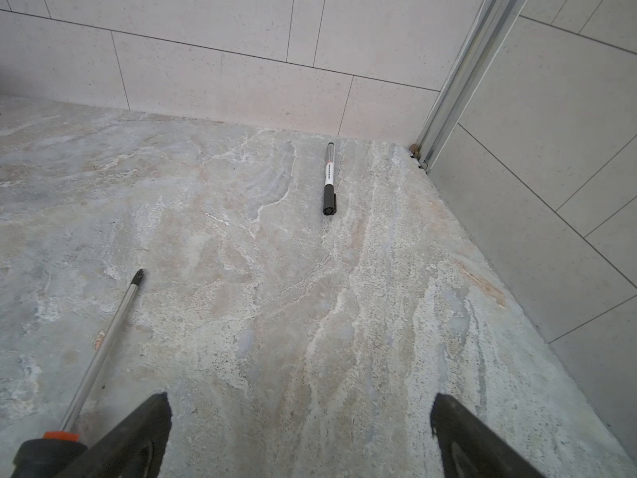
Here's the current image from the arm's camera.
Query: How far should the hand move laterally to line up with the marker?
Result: 25 mm right
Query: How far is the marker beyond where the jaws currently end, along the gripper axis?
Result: approximately 221 mm
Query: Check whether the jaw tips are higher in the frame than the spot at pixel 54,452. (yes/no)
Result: yes
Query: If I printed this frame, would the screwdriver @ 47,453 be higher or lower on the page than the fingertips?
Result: lower
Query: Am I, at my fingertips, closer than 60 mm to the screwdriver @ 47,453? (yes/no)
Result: no
